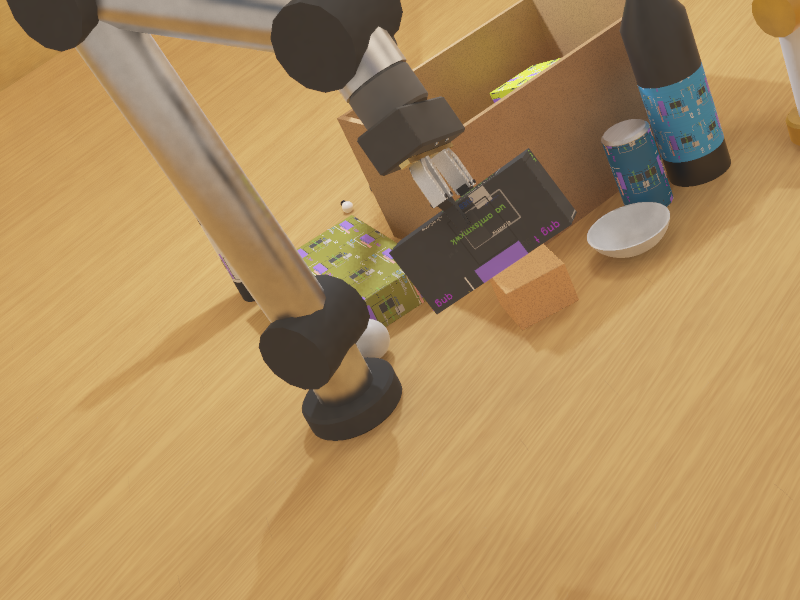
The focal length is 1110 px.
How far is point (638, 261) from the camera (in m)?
1.43
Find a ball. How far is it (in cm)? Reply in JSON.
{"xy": [374, 340], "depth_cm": 146.1}
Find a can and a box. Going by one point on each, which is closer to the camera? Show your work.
Can: pixel (636, 163), depth ≈ 146.5 cm
Box: pixel (491, 235), depth ≈ 111.2 cm
Depths: 111.2 < 146.5
Closer to the camera: box
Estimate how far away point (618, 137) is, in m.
1.47
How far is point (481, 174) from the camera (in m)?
1.48
